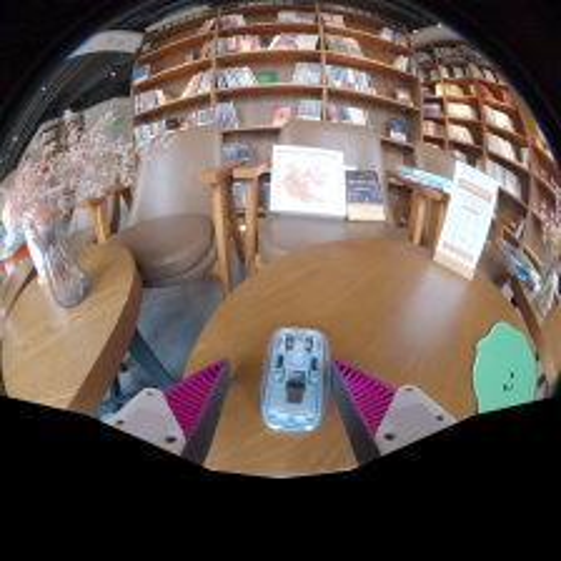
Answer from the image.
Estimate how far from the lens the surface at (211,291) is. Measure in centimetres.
115.5
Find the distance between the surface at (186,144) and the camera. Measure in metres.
0.786
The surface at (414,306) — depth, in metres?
0.271
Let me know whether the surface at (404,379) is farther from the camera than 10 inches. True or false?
False
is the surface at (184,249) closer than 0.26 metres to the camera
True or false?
False
